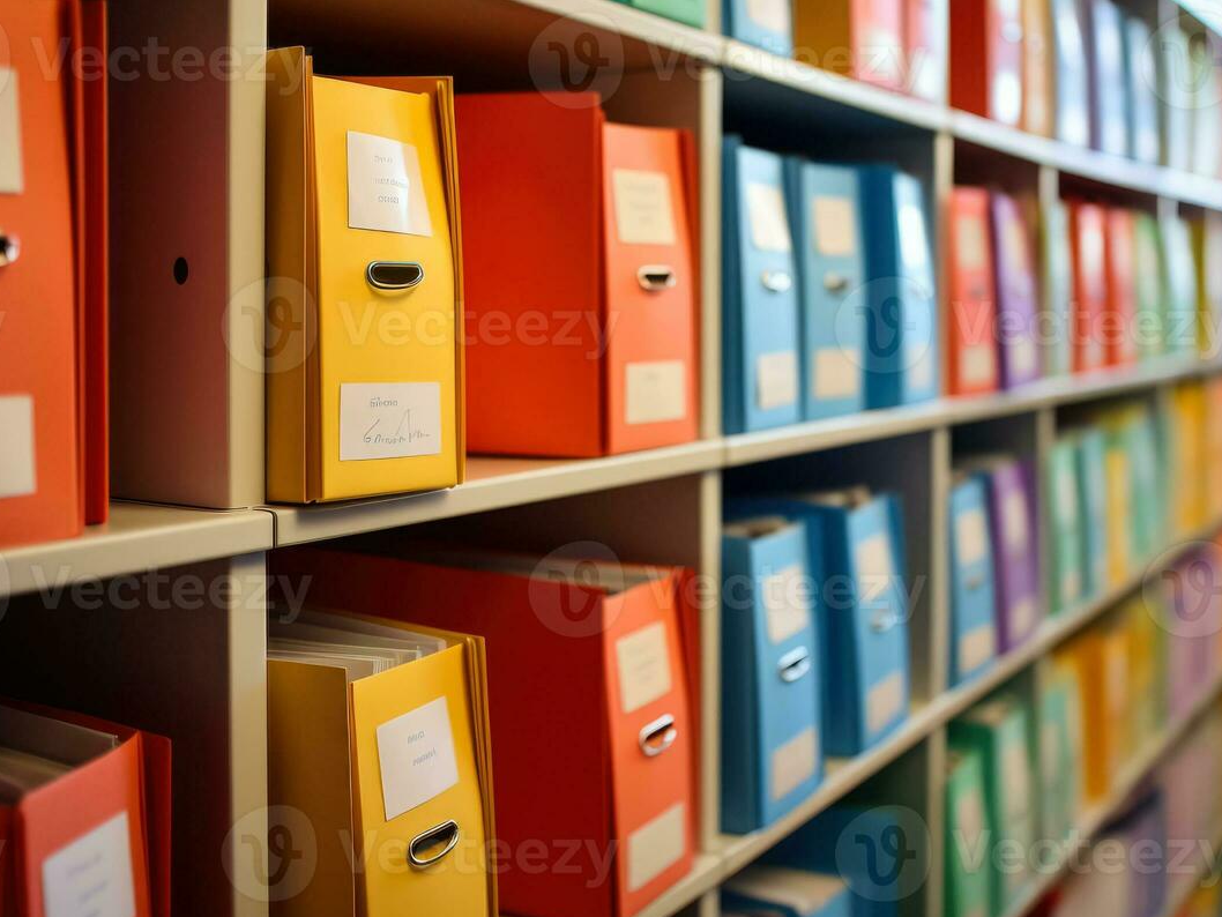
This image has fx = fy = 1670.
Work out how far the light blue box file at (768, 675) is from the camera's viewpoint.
around 5.4 feet
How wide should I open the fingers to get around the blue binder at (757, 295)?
around 0.2 feet
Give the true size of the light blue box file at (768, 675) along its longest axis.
around 1.0 feet
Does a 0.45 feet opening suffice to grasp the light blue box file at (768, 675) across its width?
yes
